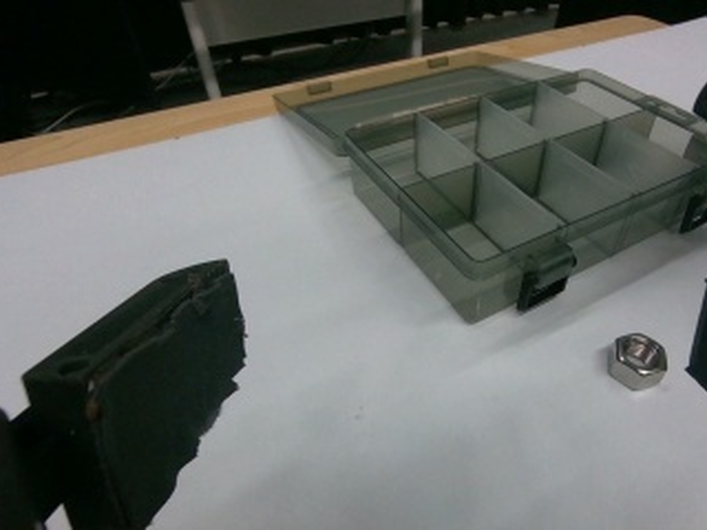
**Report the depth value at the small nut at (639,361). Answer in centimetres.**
19.7 cm

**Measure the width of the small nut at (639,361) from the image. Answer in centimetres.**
2.3 cm

